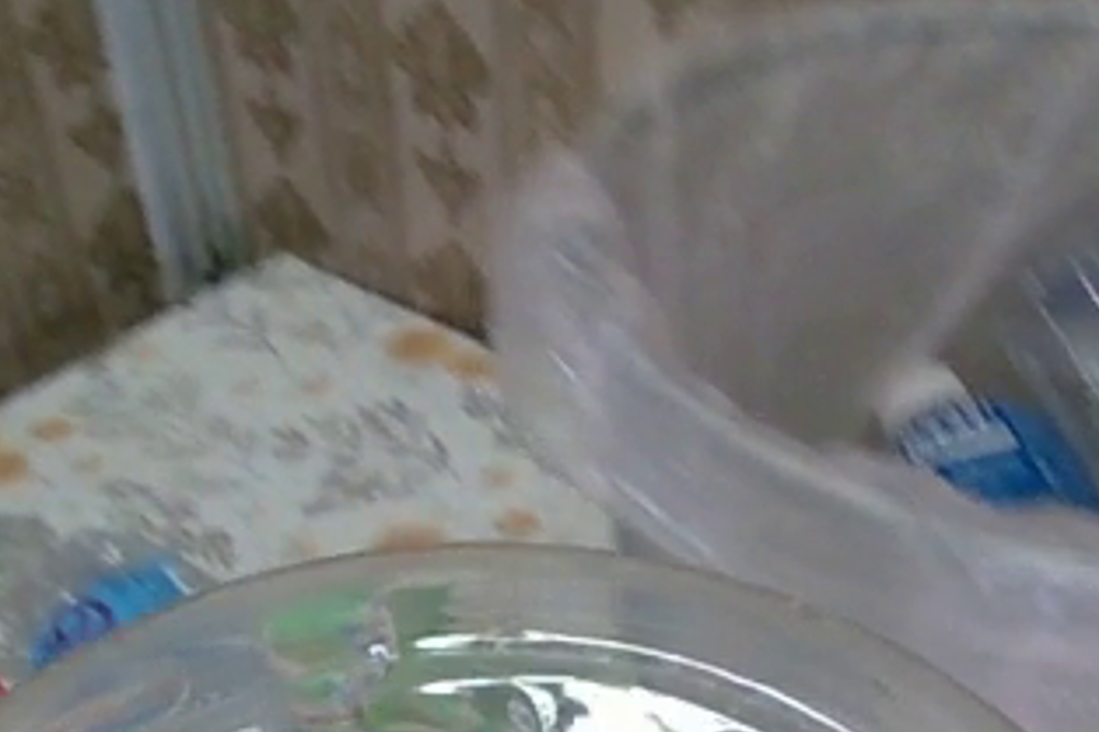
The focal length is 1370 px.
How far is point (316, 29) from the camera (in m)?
0.759
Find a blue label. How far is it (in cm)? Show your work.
Location: (1002, 453)
Edge pixels: (902, 431), (1086, 474)
Size in pixels = sqrt((1086 - 902)^2 + (474 - 431)^2) = 189 px
True size: about 5.7 cm
Depth = focal length * true size / size in pixels = 1370 * 5.7 / 189 = 41.3 cm
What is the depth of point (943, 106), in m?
0.413
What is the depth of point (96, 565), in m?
0.672
